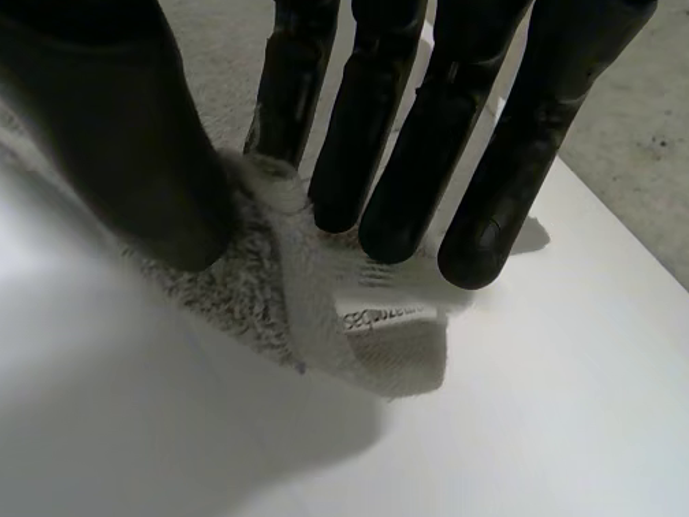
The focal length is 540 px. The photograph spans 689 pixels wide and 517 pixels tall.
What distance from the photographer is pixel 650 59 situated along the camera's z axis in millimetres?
549

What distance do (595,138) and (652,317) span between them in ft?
0.70

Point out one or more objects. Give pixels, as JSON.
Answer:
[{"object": "small sewn label", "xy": [376, 316]}]

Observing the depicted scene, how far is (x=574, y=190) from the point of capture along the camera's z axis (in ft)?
1.86

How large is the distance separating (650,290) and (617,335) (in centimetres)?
13.0

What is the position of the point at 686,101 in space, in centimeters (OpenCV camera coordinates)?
(32.7, -15.0, 53.8)

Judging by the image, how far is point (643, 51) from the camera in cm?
55.1

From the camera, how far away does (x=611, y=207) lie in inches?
23.28

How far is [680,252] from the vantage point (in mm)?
564

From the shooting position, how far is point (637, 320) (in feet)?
1.46

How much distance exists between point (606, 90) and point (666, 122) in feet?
0.21

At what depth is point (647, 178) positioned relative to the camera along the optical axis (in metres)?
0.57

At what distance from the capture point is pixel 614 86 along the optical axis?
1.871ft

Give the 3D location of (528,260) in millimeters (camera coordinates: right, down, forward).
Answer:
(136, 2, 410)
